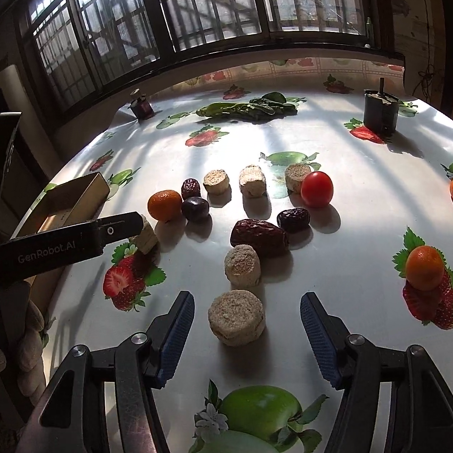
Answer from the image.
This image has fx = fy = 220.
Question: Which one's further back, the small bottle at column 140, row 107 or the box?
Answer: small bottle

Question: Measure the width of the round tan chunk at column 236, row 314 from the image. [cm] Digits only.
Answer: 3.2

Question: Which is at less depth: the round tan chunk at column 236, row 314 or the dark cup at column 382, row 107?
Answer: round tan chunk

